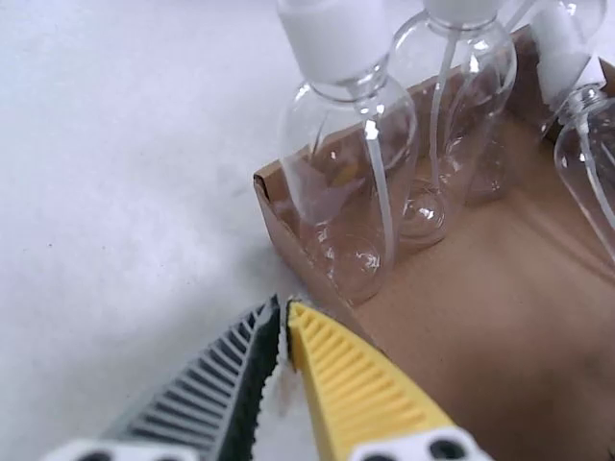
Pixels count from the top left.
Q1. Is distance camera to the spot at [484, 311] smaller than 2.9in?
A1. No.

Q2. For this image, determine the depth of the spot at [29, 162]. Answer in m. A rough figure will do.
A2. 0.20m.

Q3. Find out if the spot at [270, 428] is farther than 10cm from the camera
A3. Yes.

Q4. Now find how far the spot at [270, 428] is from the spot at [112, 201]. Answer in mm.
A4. 116mm.

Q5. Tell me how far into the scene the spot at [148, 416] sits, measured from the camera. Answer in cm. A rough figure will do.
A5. 9cm.

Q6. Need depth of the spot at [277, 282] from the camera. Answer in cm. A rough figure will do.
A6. 18cm.

